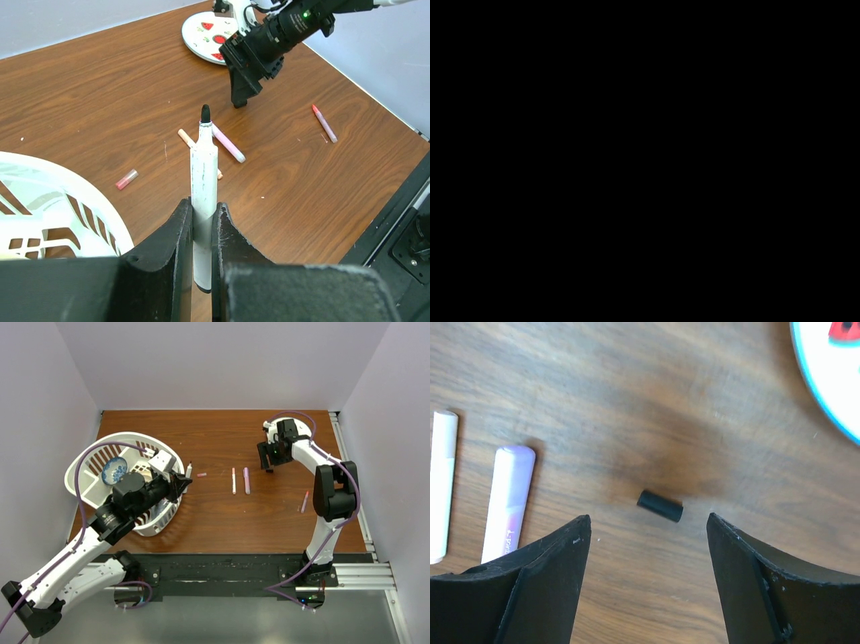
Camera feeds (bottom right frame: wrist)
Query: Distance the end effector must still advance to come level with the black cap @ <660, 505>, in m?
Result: 0.024 m
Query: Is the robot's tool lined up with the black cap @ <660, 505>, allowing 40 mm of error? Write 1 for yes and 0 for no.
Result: 1
